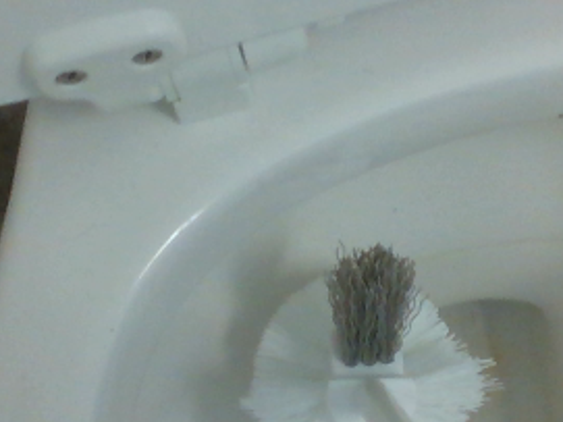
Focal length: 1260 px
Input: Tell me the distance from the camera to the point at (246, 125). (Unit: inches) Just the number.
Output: 14.0
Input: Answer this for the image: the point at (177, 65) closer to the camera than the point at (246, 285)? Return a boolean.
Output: true
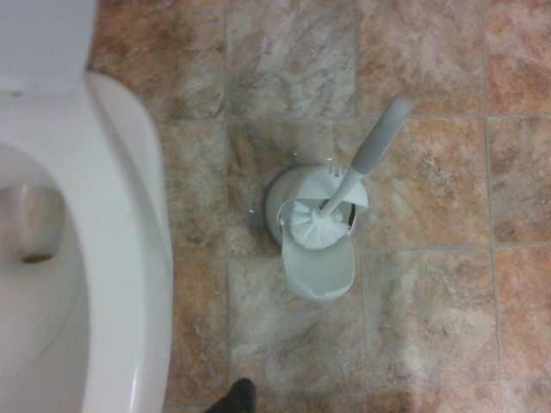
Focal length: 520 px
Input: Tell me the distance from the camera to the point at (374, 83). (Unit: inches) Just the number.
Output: 31.5
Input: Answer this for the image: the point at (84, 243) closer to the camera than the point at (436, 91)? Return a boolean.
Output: true
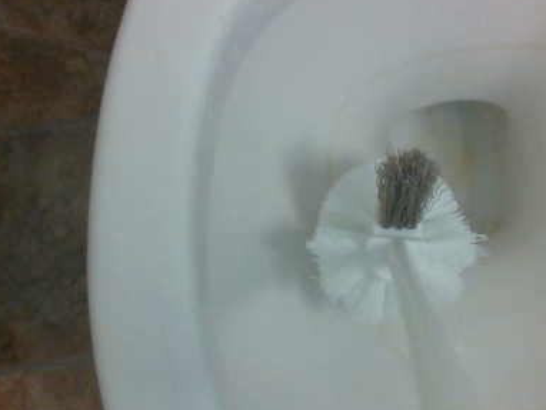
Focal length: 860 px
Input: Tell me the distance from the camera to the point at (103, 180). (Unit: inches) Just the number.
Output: 12.4
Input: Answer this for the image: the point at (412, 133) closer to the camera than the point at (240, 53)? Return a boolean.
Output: false
